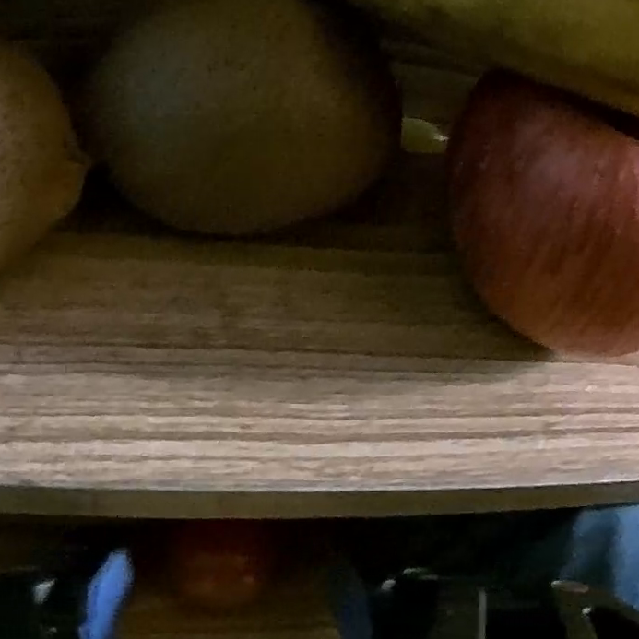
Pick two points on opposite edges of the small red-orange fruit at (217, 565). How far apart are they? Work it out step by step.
Actual span ≈ 2.7 cm
Opposite edges: (163, 565), (277, 565)
Span in the image = 277 − 163 = 114 px
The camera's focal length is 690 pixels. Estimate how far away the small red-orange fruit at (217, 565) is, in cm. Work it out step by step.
Depth = focal length × actual span ÷ span in the image = 690 × 2.7 ÷ 114 = 16.3 cm
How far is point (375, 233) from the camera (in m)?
0.15
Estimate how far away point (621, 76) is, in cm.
8.6
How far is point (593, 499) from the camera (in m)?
0.13
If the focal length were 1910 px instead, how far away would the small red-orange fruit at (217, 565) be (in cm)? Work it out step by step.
Depth = focal length × actual span ÷ span in the image = 1910 × 2.7 ÷ 114 = 45.2 cm
